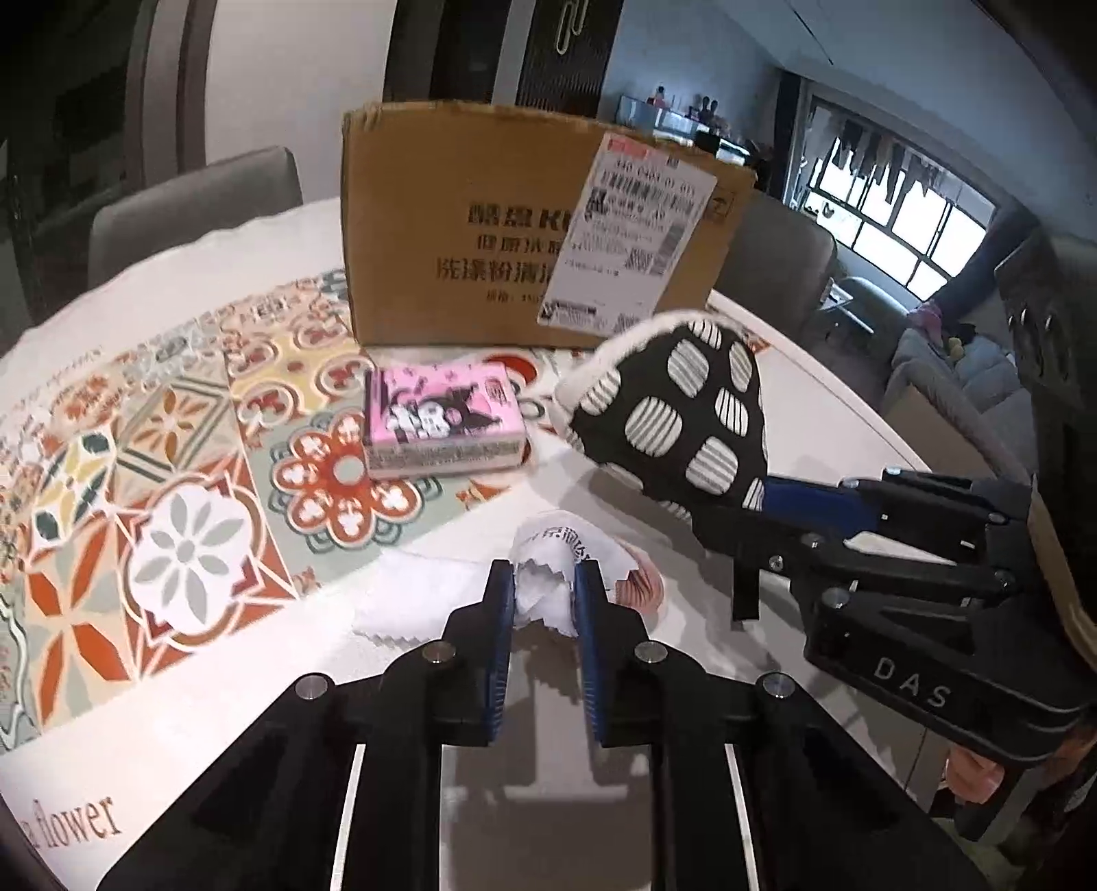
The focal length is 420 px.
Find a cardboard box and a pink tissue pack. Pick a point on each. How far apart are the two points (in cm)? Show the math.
Cardboard box: pixel (459, 196), depth ~ 18.0 cm
Pink tissue pack: pixel (432, 419), depth ~ 17.3 cm
Difference in the image plane ~ 11.7 cm
Depth difference = 18.0 - 17.3 = 0.7 cm
Distance = sqrt(difference in the image plane**2 + depth difference**2) = sqrt(11.7**2 + 0.7**2) = 11.7 cm
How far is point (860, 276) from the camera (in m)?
3.72
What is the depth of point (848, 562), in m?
0.09
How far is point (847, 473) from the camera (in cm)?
25.2
